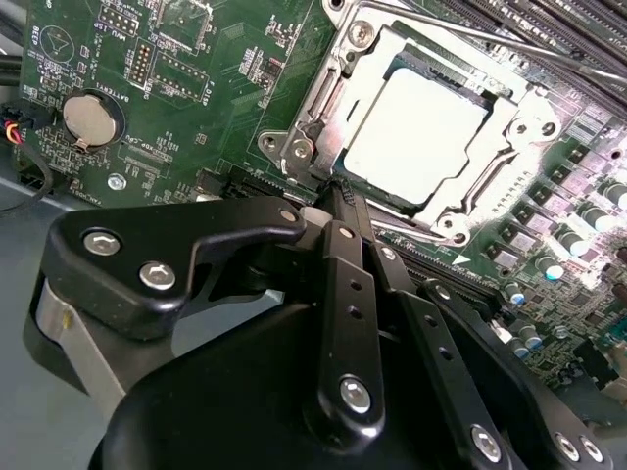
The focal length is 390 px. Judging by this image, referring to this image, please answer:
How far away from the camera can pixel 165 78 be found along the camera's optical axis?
0.483 feet

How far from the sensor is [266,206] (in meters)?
0.11

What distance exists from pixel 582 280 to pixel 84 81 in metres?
0.24

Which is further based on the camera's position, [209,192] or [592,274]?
[592,274]

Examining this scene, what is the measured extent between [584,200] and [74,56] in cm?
21.5

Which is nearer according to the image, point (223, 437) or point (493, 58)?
point (223, 437)

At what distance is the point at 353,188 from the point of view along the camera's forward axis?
0.16m

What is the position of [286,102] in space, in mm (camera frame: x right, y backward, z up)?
(-10, -150, 50)

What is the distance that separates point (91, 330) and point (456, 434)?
66mm

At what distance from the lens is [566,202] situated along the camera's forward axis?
159 mm

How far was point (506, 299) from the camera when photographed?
0.618 feet

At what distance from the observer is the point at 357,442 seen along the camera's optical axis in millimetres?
61

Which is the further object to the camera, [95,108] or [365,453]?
[95,108]

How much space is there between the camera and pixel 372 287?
99 millimetres

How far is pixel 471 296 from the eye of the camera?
191 millimetres

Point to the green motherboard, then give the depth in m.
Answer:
(185,89), 0.149 m

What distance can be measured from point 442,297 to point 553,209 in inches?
3.15

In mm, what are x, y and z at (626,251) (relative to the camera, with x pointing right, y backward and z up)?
(144, -175, -9)
